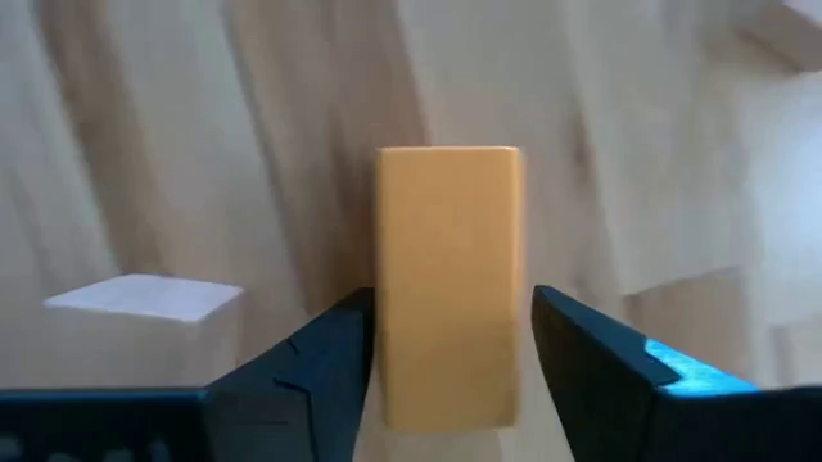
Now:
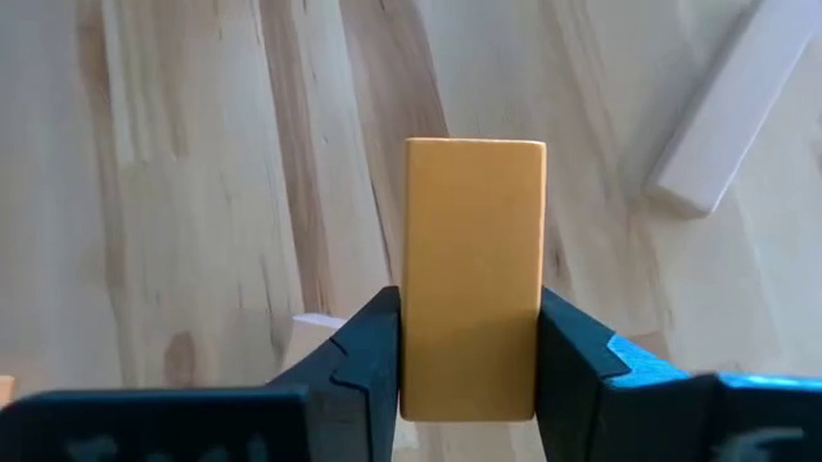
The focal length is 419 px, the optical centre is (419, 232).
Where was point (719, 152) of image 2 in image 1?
out of view
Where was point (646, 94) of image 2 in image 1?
out of view
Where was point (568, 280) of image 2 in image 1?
[597, 189]
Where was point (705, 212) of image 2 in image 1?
out of view
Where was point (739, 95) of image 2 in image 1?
out of view
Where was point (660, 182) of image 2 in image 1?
[777, 0]
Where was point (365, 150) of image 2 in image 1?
out of view
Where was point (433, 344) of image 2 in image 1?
moved
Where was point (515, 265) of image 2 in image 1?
moved
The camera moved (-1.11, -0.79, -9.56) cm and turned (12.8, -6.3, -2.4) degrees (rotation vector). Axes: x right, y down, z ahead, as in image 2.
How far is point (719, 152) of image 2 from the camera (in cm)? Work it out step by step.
In image 1: out of view, so can't triangulate
Estimated depth ≈ 19.7 cm
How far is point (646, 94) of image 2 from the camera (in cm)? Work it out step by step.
In image 1: out of view, so can't triangulate
Estimated depth ≈ 21.7 cm
